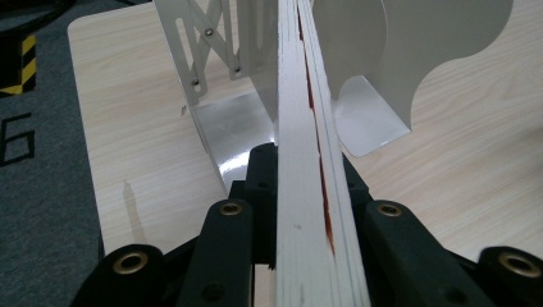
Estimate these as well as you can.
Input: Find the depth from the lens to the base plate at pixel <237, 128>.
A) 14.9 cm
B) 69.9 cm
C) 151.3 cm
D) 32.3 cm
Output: D
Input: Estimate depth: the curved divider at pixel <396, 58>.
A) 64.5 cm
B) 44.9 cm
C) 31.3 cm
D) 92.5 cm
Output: C
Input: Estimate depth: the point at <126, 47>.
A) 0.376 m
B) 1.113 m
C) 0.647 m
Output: A
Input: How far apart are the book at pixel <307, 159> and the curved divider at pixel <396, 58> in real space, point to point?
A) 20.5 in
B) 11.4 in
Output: B
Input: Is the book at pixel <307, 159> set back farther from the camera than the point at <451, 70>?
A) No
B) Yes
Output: A
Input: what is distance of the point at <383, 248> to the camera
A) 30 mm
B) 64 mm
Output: B
